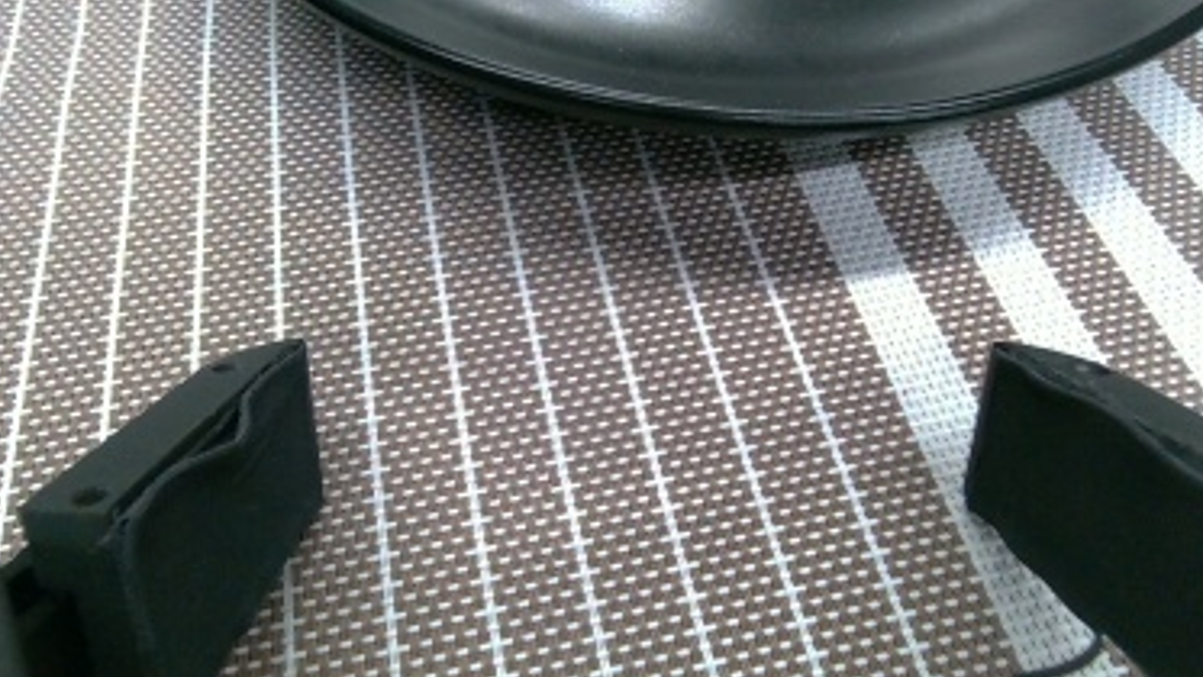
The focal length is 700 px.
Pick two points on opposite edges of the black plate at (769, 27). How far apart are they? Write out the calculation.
Real size ~ 11.8 cm
Edges: (372, 38), (1185, 38)
Size in pixels = 1185 - 372 = 813 px
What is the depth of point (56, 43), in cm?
13.9
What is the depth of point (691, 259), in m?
0.114
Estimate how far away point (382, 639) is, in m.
0.088
